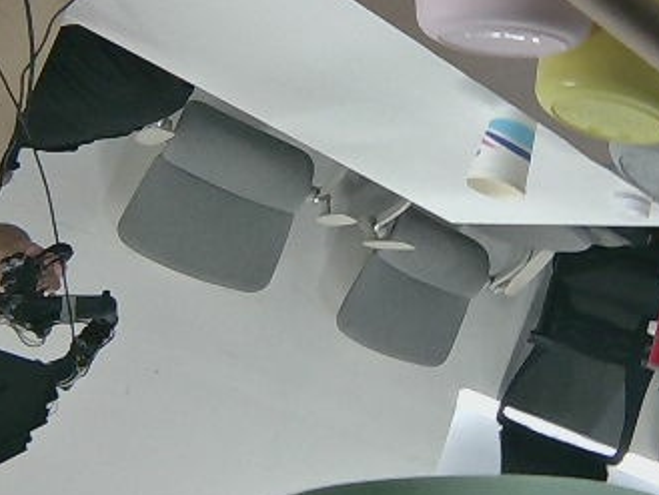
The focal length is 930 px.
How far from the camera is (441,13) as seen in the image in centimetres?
29.0

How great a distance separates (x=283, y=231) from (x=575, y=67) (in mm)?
2340

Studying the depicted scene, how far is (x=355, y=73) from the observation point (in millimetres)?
1099

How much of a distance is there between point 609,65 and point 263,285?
91.43 inches

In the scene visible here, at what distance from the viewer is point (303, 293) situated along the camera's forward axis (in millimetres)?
2881

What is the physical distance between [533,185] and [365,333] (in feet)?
5.234

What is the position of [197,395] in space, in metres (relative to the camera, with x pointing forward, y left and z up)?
(2.713, 0.372, -0.419)

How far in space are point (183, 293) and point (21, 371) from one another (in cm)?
153.0

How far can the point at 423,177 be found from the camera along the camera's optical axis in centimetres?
141.4

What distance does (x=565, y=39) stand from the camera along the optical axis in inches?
11.46

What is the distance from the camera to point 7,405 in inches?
45.51

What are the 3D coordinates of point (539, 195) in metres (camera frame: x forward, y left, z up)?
(1.295, -0.297, 0.073)

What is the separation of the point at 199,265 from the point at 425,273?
27.91 inches

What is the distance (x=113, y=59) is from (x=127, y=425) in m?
1.440

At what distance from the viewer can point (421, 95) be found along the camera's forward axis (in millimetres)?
1089

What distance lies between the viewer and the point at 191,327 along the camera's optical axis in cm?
270.9

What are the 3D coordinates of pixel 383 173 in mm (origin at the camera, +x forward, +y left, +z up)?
(1466, -86, 117)

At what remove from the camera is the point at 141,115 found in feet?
4.824
